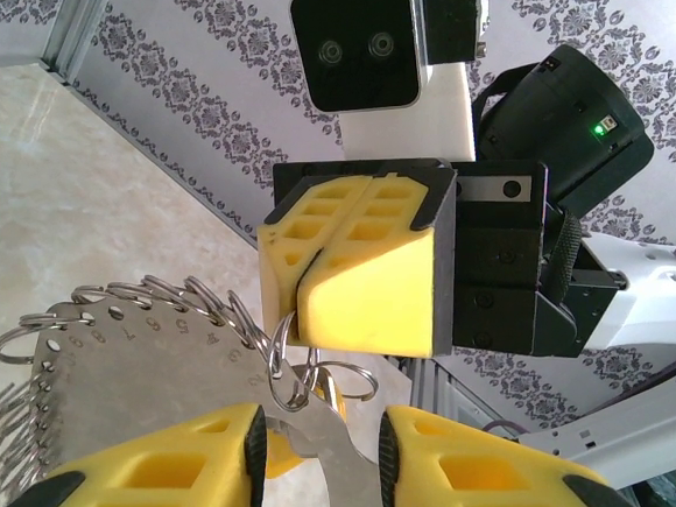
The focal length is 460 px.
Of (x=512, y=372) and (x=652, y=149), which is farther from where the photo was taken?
(x=512, y=372)

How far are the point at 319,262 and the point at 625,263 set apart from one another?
245mm

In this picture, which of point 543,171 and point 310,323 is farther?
point 543,171

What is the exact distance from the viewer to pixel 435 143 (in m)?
0.172

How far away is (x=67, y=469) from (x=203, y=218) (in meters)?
0.590

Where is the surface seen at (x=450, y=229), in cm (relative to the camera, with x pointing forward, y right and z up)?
(13.8, 3.3, 0.7)

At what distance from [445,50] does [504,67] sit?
0.491m

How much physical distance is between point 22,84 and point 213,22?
26.3 cm

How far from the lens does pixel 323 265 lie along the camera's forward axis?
0.358ft

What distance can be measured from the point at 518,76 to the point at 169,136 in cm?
60.9

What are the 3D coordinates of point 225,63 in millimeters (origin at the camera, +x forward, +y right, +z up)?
(654, -162, 273)

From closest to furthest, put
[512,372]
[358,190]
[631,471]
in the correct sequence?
[358,190] → [631,471] → [512,372]

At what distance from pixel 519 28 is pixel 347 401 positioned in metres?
0.501

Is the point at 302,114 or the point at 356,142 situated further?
the point at 302,114

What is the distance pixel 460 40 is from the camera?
0.496 feet

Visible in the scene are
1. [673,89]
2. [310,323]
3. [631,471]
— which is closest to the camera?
[310,323]

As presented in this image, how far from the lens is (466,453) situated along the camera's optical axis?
72 millimetres

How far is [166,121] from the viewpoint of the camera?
0.710 m

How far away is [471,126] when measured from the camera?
0.169 metres

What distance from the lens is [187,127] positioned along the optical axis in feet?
2.318

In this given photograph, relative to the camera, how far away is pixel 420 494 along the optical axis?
0.063 metres

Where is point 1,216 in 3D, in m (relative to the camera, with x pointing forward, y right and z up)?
(0.421, -0.321, 0.036)

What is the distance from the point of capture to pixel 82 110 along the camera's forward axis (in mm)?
616
